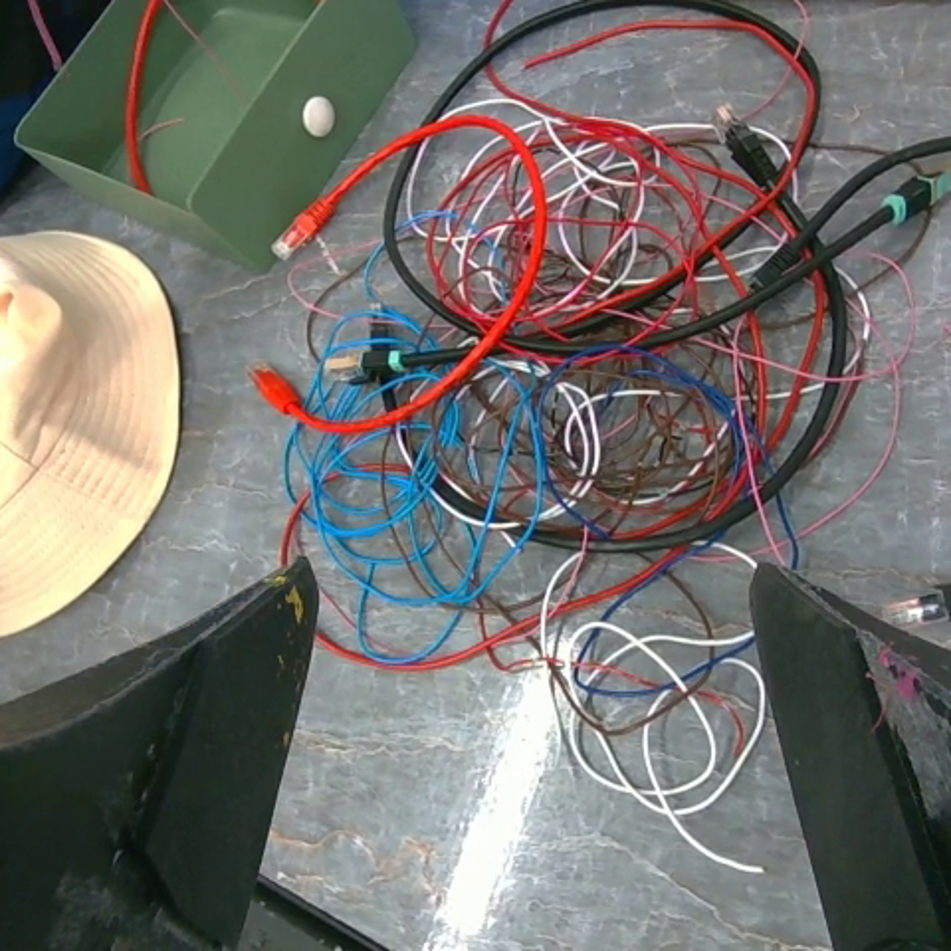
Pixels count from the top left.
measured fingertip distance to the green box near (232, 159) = 36.8 centimetres
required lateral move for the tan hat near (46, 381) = Left
